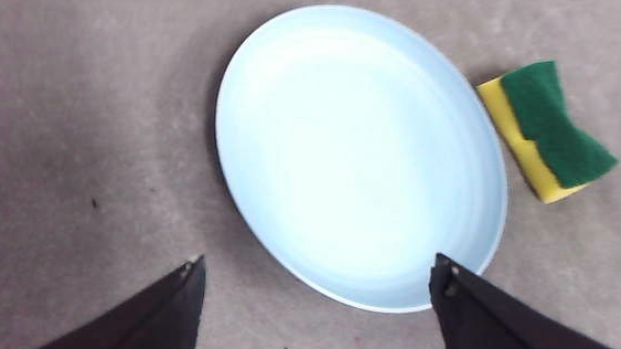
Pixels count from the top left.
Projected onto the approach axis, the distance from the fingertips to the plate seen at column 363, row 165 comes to 8 inches.
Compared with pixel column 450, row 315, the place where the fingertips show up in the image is higher.
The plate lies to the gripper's right.
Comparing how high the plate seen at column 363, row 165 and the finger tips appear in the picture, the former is higher.
